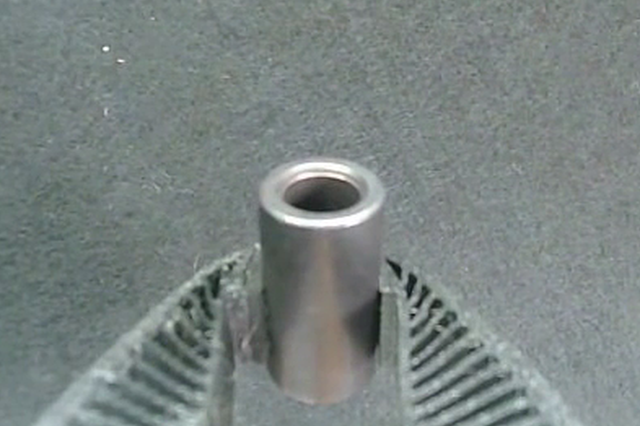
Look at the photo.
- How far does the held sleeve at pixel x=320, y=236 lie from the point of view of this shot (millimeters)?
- 109 millimeters
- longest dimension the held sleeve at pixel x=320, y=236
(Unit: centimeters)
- 4.1 centimeters
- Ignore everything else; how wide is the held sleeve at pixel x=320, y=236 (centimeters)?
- 1.8 centimeters
